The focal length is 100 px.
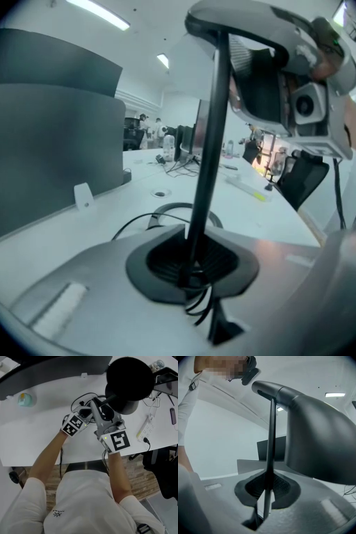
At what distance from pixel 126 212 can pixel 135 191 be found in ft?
0.327

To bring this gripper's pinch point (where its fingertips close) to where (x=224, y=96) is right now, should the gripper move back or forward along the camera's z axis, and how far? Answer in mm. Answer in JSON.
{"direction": "back", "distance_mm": 55}

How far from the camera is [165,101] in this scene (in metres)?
3.806

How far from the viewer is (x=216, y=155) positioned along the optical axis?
6.5 cm

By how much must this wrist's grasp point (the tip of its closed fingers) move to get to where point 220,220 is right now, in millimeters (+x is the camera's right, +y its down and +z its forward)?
(87, 55, 129)

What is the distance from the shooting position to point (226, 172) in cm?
65.9

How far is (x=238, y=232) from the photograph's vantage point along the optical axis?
0.202m

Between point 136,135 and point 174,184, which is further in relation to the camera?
point 136,135

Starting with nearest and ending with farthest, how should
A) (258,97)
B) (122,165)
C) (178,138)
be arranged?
(258,97) < (122,165) < (178,138)

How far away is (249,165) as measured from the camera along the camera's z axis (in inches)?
45.44

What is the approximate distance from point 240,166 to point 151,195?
0.979 meters

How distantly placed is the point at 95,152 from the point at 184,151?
0.511 m

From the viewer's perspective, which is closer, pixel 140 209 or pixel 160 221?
pixel 160 221

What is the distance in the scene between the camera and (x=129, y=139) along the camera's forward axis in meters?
1.820

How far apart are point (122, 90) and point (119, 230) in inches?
148.19

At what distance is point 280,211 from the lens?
266 mm

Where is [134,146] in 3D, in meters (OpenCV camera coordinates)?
(-0.864, -0.621, 1.963)

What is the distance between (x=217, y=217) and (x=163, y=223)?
0.427 feet

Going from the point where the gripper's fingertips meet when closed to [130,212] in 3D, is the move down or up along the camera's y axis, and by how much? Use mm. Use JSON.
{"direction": "down", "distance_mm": 31}

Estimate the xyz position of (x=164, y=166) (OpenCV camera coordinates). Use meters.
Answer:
(-0.082, -0.069, 0.624)

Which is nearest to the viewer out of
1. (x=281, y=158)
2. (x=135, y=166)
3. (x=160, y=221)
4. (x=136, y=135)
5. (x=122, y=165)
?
(x=160, y=221)

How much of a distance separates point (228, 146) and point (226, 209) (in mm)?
1333

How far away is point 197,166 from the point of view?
0.709 metres

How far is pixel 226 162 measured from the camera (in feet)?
3.322

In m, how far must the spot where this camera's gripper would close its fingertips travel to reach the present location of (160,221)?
0.133

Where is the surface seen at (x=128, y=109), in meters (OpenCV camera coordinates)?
(-1.834, -2.457, 3.229)
